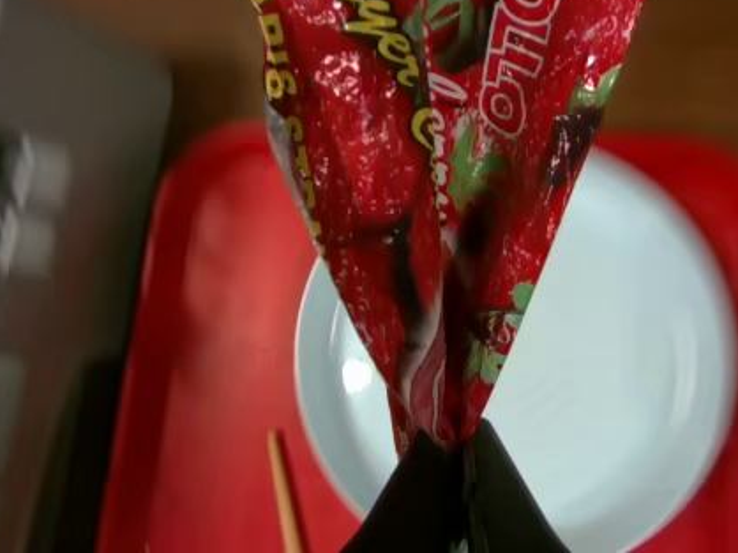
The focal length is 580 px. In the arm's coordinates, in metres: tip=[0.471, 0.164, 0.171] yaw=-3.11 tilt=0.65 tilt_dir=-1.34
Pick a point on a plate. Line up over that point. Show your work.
Plate: at (611, 403)
Where the gripper would land: (511, 386)
Gap right in the picture ≈ 0.043 m
Gap up in the picture ≈ -0.006 m
Picture right, in the arm's axes = (cos(yaw), sin(yaw)) = (cos(-3.11), sin(-3.11)) = (-1.000, -0.032)
Picture up, in the arm's axes = (-sin(yaw), cos(yaw)) = (0.032, -1.000)
Move = gap right · picture right + gap up · picture up = 0.043 · (-1.000, -0.032) + (-0.006) · (0.032, -1.000) = (-0.043, 0.005) m
Goal = tip + move = (0.471, 0.164) + (-0.043, 0.005) = (0.428, 0.169) m
Distance to move = √((-0.043)² + 0.005²) = 0.043 m
Already lined up (within 0.02 m)? 0.043 ≥ 0.02, so no
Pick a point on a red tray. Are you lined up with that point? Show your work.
Red tray: at (207, 401)
Where the gripper would land: (511, 386)
Gap right in the picture ≈ -0.152 m
Gap up in the picture ≈ -0.010 m
Picture right, in the arm's axes = (cos(yaw), sin(yaw)) = (cos(-3.11), sin(-3.11)) = (-1.000, -0.032)
Picture up, in the arm's axes = (-sin(yaw), cos(yaw)) = (0.032, -1.000)
Move = gap right · picture right + gap up · picture up = -0.152 · (-1.000, -0.032) + (-0.010) · (0.032, -1.000) = (0.152, 0.015) m
Goal = tip + move = (0.471, 0.164) + (0.152, 0.015) = (0.623, 0.179) m
Distance to move = √(0.152² + 0.015²) = 0.153 m
Lined up (within 0.02 m)? 0.153 ≥ 0.02, so no
